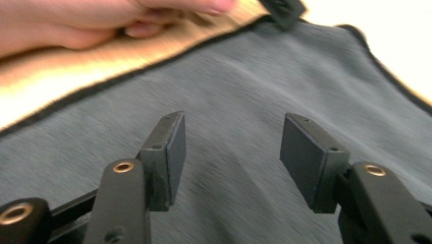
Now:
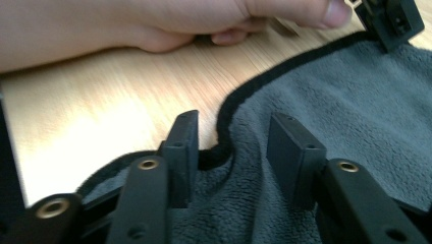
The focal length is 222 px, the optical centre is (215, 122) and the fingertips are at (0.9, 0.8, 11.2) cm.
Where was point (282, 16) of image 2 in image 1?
[174, 6]
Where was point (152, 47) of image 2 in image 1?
[73, 44]
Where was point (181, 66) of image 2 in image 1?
[104, 59]
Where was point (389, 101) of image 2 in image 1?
[287, 70]
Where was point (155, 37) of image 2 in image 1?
[71, 34]
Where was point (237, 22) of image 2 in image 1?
[138, 15]
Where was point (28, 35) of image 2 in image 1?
out of view
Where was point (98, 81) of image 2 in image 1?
[25, 78]
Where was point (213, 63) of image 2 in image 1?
[132, 54]
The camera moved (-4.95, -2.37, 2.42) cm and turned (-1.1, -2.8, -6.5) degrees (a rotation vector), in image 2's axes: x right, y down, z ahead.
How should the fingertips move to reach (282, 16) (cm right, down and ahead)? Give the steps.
In image 1: (174, 6)
Lens distortion: small
With the camera's turn undone = (174, 6) rotated by (1.1, 2.8, 6.5) degrees = (198, -2)
Shift in x = 198 - 282 = -84 px
Pixels from centre = 198 - 215 = -17 px
Depth = (focal length * move right - pixels from centre * move ahead) / shift = (222 * (-4.95) - (-17) * 2.42) / (-84) = (-1098.9 - (-41.14)) / (-84) = -1057.76 / (-84) = 12.6 cm
Right of the camera = (x - centre x) * depth / focal length = (282 - 215) * 12.6 / 222 = 3.8 cm
Down from the camera = (y - centre y) * depth / focal length = (16 - 122) * 12.6 / 222 = -6.0 cm
From the fingertips = (right, down, depth) - fingertips = (3.8, -6.0, 12.6) - (0.9, 0.8, 11.2) = (2.9, -6.8, 1.4) cm
Is that point where the fingertips would close? no
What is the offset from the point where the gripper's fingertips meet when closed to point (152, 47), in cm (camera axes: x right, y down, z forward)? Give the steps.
In image 1: (73, 44)
Lens distortion: small
With the camera's turn undone = (73, 44) rotated by (1.1, 2.8, 6.5) degrees = (96, 27)
Shift in x = 96 - 152 = -56 px
Pixels from centre = 96 - 215 = -119 px
Depth = (focal length * move right - pixels from centre * move ahead) / shift = (222 * (-4.95) - (-119) * 2.42) / (-56) = (-1098.9 - (-287.98)) / (-56) = -810.92 / (-56) = 14.5 cm
Right of the camera = (x - centre x) * depth / focal length = (152 - 215) * 14.5 / 222 = -4.1 cm
Down from the camera = (y - centre y) * depth / focal length = (47 - 122) * 14.5 / 222 = -4.9 cm
From the fingertips = (right, down, depth) - fingertips = (-4.1, -4.9, 14.5) - (0.9, 0.8, 11.2) = (-5.0, -5.7, 3.3) cm
Is that point where the fingertips would close? no
